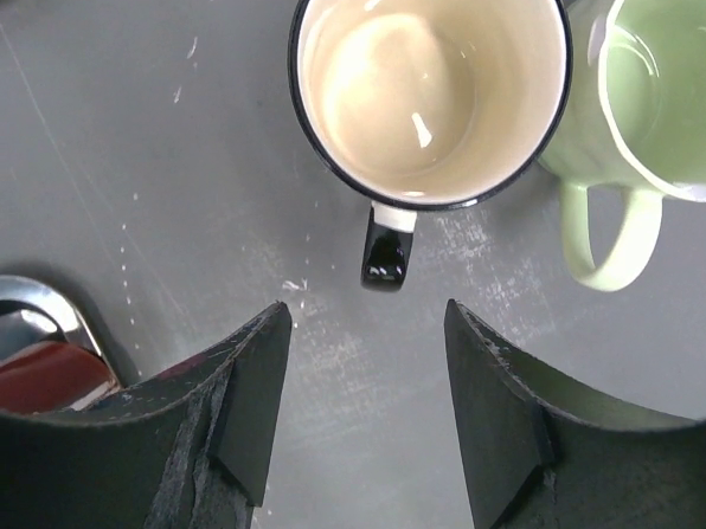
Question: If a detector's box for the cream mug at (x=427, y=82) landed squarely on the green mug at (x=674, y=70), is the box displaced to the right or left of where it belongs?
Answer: Right

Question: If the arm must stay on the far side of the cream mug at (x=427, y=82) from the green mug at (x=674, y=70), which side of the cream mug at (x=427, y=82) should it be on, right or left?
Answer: Left

